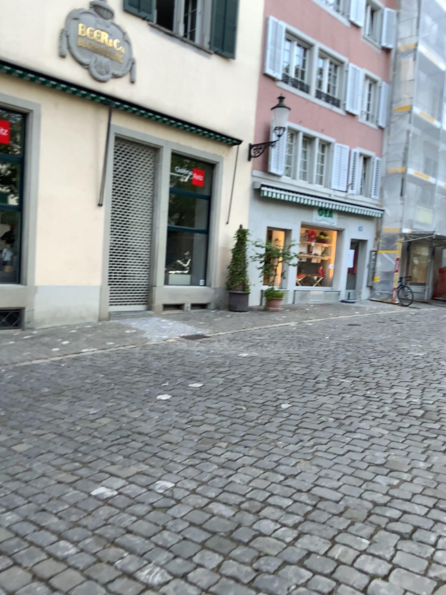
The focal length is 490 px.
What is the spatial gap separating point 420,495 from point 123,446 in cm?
205

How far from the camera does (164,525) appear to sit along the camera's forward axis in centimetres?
254

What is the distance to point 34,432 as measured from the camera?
3.94 metres

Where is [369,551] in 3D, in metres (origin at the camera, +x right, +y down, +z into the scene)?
(0.68, 1.19, 2.29)

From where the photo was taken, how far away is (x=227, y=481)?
3029 mm

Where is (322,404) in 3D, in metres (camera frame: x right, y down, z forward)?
(0.93, 1.02, 4.60)

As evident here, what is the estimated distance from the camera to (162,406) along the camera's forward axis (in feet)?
15.2

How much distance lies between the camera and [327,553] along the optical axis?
89.4 inches

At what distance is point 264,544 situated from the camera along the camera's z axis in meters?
2.36

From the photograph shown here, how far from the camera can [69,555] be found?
230 cm

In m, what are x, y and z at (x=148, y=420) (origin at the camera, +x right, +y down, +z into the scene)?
(-0.65, 1.07, 4.23)

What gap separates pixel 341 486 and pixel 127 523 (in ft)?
4.15

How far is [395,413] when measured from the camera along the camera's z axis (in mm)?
4312

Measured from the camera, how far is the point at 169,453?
3.50 m
